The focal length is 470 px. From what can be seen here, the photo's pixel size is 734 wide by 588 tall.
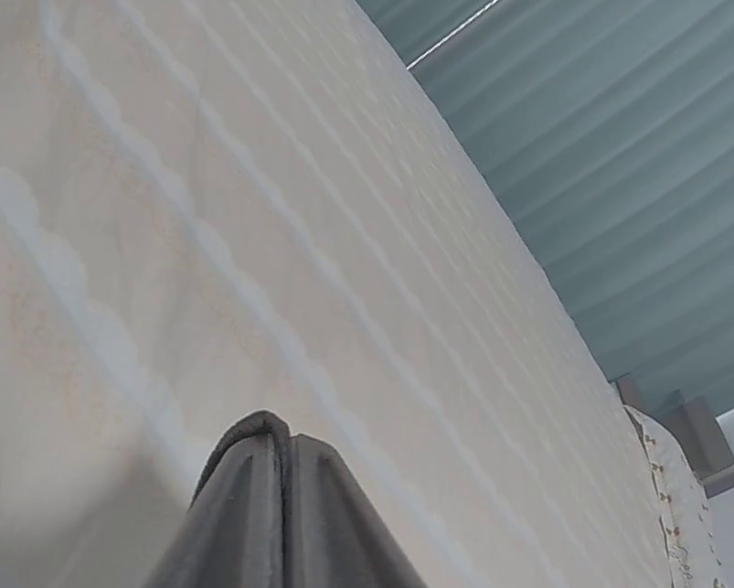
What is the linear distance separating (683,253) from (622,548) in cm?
120.1

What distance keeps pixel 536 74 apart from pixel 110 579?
1.515 m

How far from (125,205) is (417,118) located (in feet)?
2.245

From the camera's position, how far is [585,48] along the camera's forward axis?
4.084 feet

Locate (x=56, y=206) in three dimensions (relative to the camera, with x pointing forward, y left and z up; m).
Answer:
(0.140, 0.107, 0.027)

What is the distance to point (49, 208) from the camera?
13.7 centimetres

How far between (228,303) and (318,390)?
0.201ft

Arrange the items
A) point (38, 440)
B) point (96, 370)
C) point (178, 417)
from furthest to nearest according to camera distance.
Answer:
1. point (178, 417)
2. point (96, 370)
3. point (38, 440)

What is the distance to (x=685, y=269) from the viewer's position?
1485mm

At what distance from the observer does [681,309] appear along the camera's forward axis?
1.553 meters

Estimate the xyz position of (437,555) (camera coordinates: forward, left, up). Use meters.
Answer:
(0.249, -0.041, -0.141)

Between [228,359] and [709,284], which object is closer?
[228,359]

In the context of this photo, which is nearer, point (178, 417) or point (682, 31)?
point (178, 417)

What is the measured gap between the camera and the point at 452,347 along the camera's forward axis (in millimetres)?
393

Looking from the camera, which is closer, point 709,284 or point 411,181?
point 411,181

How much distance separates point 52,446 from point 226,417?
0.222 feet

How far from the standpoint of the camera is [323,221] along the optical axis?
0.992 feet

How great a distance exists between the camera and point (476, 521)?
0.988ft

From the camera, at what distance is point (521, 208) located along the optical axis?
150.1 centimetres

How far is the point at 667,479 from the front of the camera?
3.910 ft

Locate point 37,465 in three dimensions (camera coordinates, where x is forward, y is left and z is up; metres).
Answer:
(0.107, 0.085, -0.050)

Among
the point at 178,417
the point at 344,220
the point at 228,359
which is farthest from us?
the point at 344,220

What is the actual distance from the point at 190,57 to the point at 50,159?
15.0 centimetres
